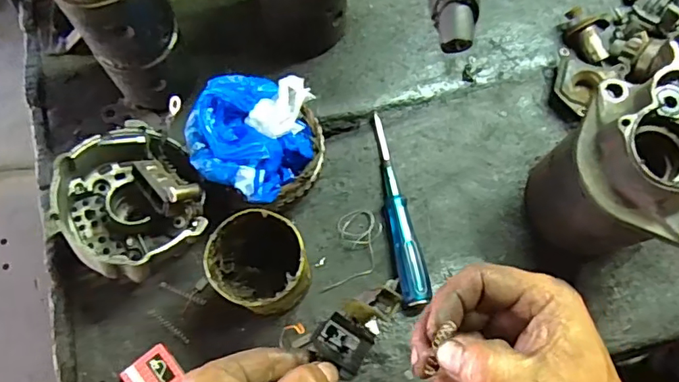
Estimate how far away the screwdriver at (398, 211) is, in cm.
51.2
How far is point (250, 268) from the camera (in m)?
0.417
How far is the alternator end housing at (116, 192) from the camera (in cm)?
47.3
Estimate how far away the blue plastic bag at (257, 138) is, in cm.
46.9
